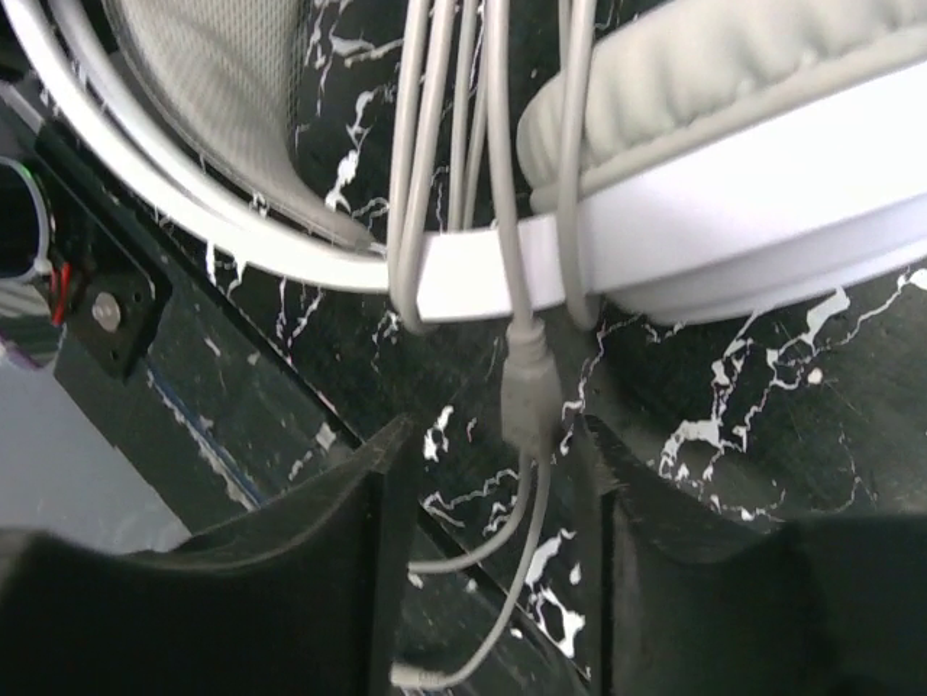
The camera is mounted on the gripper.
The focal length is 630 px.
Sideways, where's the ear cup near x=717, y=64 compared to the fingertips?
1.5 inches to the right
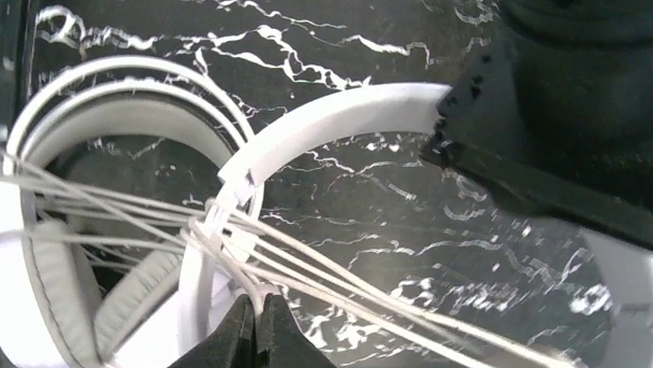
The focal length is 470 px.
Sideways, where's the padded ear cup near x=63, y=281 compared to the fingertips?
4.6 inches to the left
